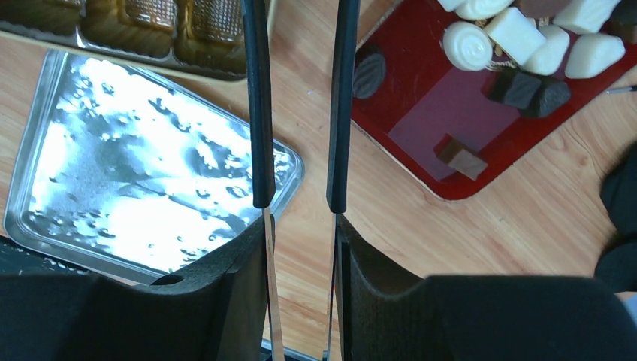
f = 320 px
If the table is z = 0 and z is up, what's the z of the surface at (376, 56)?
16 mm

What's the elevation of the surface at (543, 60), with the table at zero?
19 mm

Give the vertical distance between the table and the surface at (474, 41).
16 mm

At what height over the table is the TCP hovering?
118 mm

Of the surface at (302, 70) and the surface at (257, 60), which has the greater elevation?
the surface at (257, 60)

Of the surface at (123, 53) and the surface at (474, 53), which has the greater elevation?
the surface at (123, 53)

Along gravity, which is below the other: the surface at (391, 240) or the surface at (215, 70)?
the surface at (391, 240)

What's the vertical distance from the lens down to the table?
236 mm

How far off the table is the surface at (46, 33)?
54 mm

